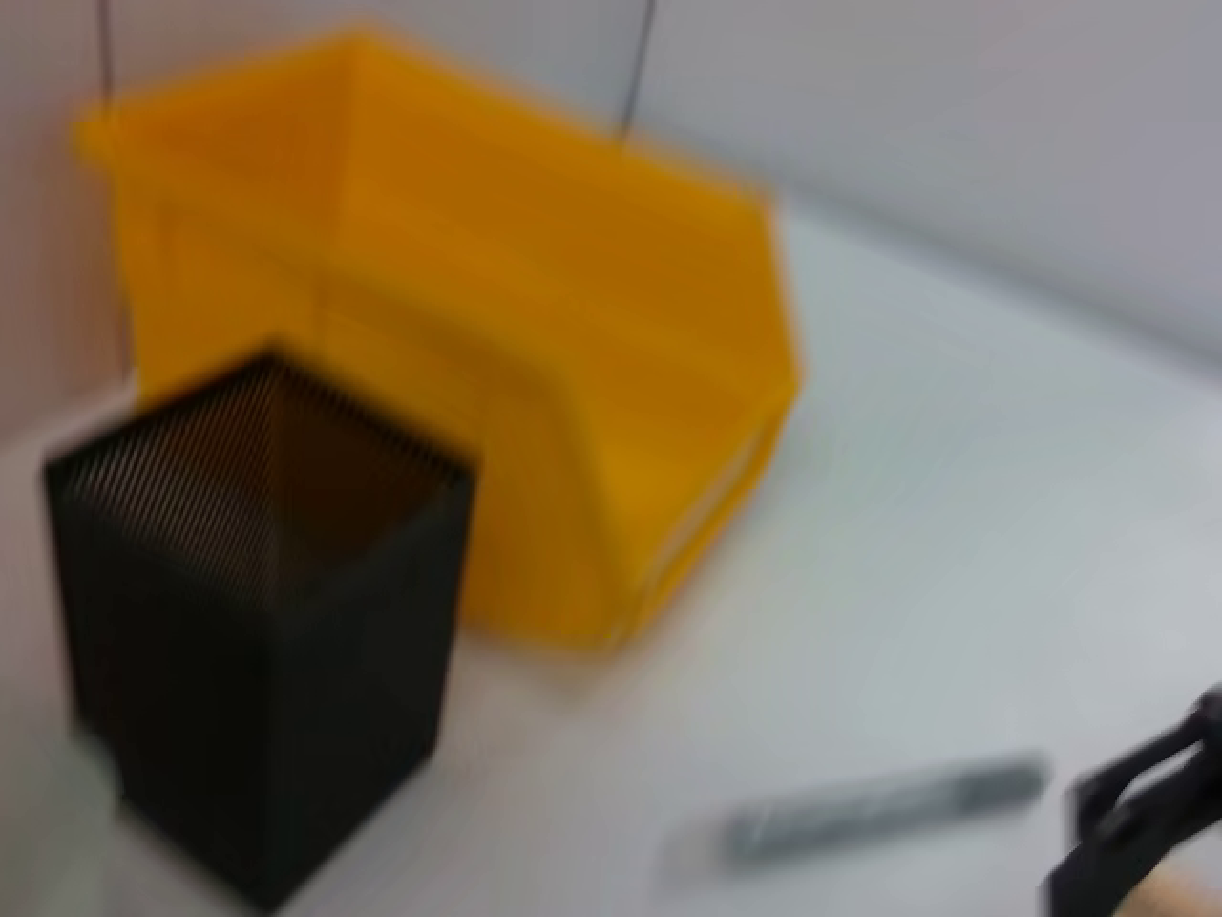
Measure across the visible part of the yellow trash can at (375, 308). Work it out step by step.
True span ≈ 25.1 cm
Edge pixels: (114, 198), (761, 471)
Apparent span = √((761 − 114)² + (471 − 198)²) = 702 px
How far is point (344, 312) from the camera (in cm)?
35.8
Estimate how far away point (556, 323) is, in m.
0.49
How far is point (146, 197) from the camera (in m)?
0.38
